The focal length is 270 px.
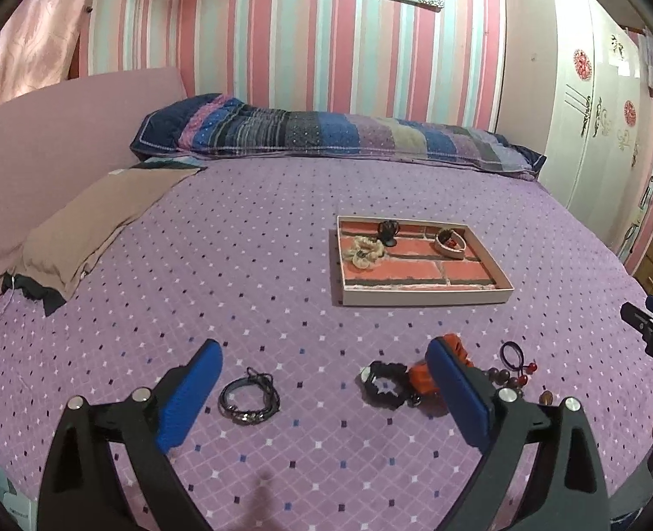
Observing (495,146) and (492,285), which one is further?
(495,146)

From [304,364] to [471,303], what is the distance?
31.6 centimetres

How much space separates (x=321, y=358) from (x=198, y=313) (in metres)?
0.207

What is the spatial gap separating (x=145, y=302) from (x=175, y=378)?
0.413 metres

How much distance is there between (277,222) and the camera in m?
0.630

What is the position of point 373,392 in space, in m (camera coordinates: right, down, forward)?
(0.057, 0.152, 0.290)

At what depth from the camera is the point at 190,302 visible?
1.323 feet

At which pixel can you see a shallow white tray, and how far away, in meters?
(426, 298), 0.417 meters

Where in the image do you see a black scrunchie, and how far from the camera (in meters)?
(383,384), 0.313 meters

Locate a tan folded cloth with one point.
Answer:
(93, 226)

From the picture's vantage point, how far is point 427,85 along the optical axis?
1418 millimetres

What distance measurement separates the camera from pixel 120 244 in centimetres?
53.3

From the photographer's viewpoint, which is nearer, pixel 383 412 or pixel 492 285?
pixel 383 412

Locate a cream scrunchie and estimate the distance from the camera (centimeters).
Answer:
(364, 252), 51.1 centimeters

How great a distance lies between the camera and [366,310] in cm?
41.8

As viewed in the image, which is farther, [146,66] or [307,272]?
[146,66]

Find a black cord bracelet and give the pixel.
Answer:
(249,397)

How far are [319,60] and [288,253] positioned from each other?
1516 millimetres

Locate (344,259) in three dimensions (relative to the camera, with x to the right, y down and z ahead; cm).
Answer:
(3.5, -1.2, 51.9)

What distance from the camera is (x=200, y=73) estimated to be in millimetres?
1324

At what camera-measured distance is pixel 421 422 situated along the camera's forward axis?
26.7 cm

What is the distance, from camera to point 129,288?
413mm

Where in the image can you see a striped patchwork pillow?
[336, 137]
